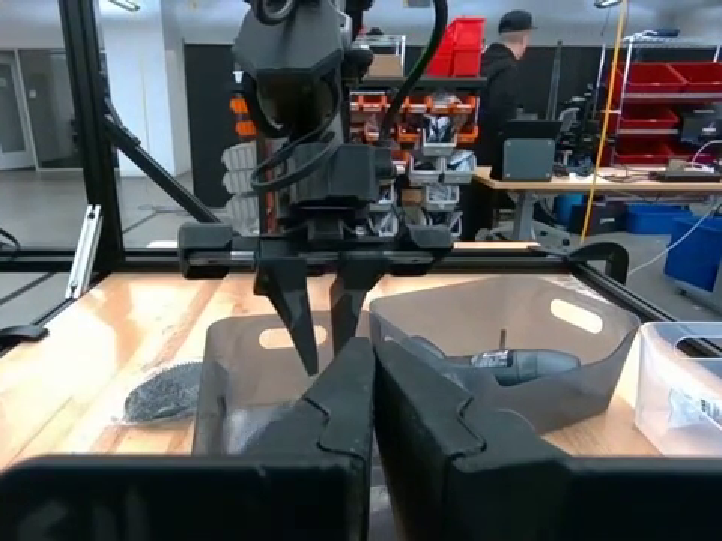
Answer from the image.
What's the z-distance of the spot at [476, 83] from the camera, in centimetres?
213 cm
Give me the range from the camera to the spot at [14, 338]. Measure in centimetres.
51 cm
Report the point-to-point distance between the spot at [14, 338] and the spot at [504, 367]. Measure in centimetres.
51 cm
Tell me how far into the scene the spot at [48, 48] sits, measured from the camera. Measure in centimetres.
423 cm
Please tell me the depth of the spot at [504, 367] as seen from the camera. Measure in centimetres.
42 cm
